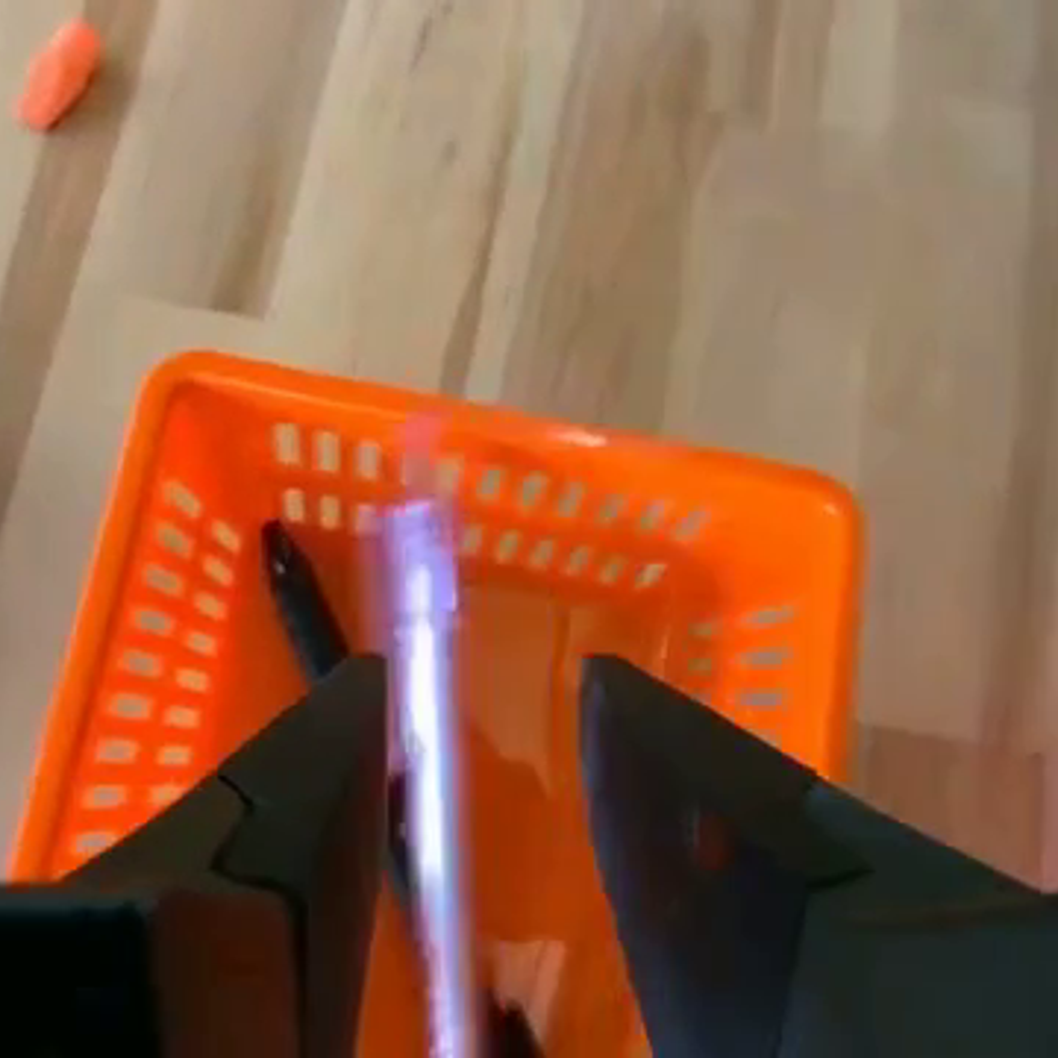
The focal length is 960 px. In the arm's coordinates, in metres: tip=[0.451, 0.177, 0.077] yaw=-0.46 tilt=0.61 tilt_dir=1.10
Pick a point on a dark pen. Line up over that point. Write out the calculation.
Dark pen: at (298, 598)
Going straight down, the gripper lands at: (465, 742)
Offset right in the picture ≈ -0.032 m
Offset up in the picture ≈ 0.027 m
Picture right, in the arm's axes = (cos(yaw), sin(yaw)) = (cos(-0.46), sin(-0.46)) = (0.896, -0.444)
Picture up, in the arm's axes = (-sin(yaw), cos(yaw)) = (0.444, 0.896)
Move = offset right · picture right + offset up · picture up = -0.032 · (0.896, -0.444) + 0.027 · (0.444, 0.896) = (-0.017, 0.038) m
Target = tip + move = (0.451, 0.177) + (-0.017, 0.038) = (0.434, 0.215) m
Length of the move = √((-0.017)² + 0.038²) = 0.042 m
Lined up before the move (within 0.02 m)? 0.042 ≥ 0.02, so no
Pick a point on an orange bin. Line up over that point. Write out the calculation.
Orange bin: at (201, 530)
Going straight down, the gripper lands at: (465, 742)
Offset right in the picture ≈ -0.047 m
Offset up in the picture ≈ 0.035 m
Picture right, in the arm's axes = (cos(yaw), sin(yaw)) = (cos(-0.46), sin(-0.46)) = (0.896, -0.444)
Picture up, in the arm's axes = (-sin(yaw), cos(yaw)) = (0.444, 0.896)
Move = offset right · picture right + offset up · picture up = -0.047 · (0.896, -0.444) + 0.035 · (0.444, 0.896) = (-0.027, 0.052) m
Target = tip + move = (0.451, 0.177) + (-0.027, 0.052) = (0.424, 0.229) m
Length of the move = √((-0.027)² + 0.052²) = 0.059 m
Lined up before the move (within 0.02 m)? 0.059 ≥ 0.02, so no
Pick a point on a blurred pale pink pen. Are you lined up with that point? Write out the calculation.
Blurred pale pink pen: at (421, 662)
Going straight down, the gripper lands at: (465, 742)
Offset right in the picture ≈ -0.008 m
Offset up in the picture ≈ 0.013 m
Picture right, in the arm's axes = (cos(yaw), sin(yaw)) = (cos(-0.46), sin(-0.46)) = (0.896, -0.444)
Picture up, in the arm's axes = (-sin(yaw), cos(yaw)) = (0.444, 0.896)
Move = offset right · picture right + offset up · picture up = -0.008 · (0.896, -0.444) + 0.013 · (0.444, 0.896) = (-0.001, 0.015) m
Target = tip + move = (0.451, 0.177) + (-0.001, 0.015) = (0.450, 0.192) m
Length of the move = √((-0.001)² + 0.015²) = 0.015 m
Lined up (within 0.02 m)? 0.015 < 0.02, so yes
